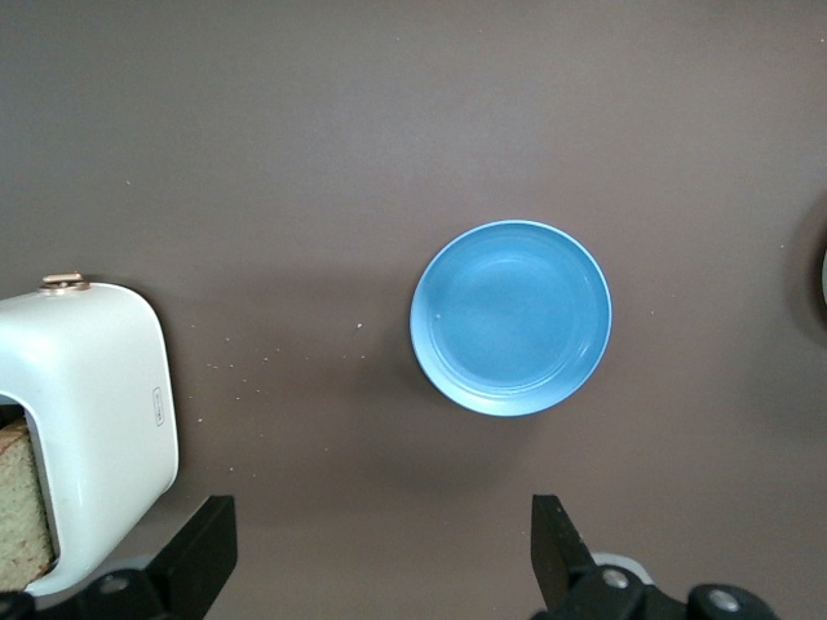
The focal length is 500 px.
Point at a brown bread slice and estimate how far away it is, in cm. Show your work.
Location: (20, 510)
Endpoints: (27, 428), (27, 584)
Apparent size = 584 − 428 = 156 px
Real size ≈ 11.7 cm
Distance = focal length × real size / apparent size = 500 × 11.7 / 156 = 37.5 cm
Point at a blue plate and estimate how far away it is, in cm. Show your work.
Location: (511, 317)
Endpoints: (410, 318), (611, 318)
Apparent size = 611 − 410 = 201 px
Real size ≈ 19.9 cm
Distance = focal length × real size / apparent size = 500 × 19.9 / 201 = 49.5 cm
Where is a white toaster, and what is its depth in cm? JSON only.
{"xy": [97, 413], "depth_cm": 38.5}
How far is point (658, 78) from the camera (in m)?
0.471
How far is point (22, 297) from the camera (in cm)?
41.4
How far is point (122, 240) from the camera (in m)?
0.485
